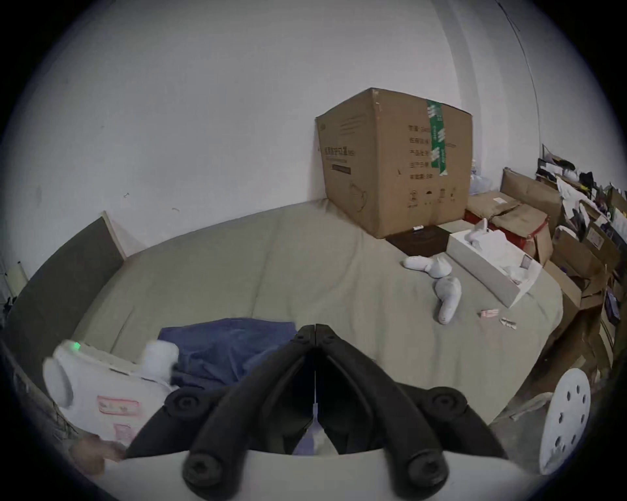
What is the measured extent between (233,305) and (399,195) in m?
0.600

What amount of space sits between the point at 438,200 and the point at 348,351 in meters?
0.748

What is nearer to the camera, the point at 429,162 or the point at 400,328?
the point at 400,328

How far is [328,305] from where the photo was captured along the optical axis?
0.401 meters

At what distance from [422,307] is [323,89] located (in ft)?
3.772

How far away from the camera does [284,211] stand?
3.252ft

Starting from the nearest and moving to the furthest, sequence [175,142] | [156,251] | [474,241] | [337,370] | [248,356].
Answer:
[337,370] < [248,356] < [474,241] < [175,142] < [156,251]

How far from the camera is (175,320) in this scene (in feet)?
1.292

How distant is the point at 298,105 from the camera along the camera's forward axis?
2.690 feet

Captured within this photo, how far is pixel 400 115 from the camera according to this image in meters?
0.422

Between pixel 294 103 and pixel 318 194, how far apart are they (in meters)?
0.575

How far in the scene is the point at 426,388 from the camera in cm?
20.6

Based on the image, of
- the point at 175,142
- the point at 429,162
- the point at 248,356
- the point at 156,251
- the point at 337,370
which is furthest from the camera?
the point at 156,251

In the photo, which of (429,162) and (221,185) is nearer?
(429,162)

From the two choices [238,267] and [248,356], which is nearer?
[248,356]

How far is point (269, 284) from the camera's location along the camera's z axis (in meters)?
0.489

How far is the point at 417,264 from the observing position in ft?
1.460

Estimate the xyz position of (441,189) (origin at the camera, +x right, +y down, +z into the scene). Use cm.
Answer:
(49.8, -23.9, 58.5)

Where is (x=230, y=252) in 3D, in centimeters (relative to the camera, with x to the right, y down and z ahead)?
(-32.3, 0.5, 67.7)

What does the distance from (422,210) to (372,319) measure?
0.486 meters

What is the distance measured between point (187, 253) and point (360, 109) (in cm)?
90.3

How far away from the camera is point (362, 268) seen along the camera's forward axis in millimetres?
492

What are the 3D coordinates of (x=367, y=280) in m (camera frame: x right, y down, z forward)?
(0.136, 0.073, 0.452)
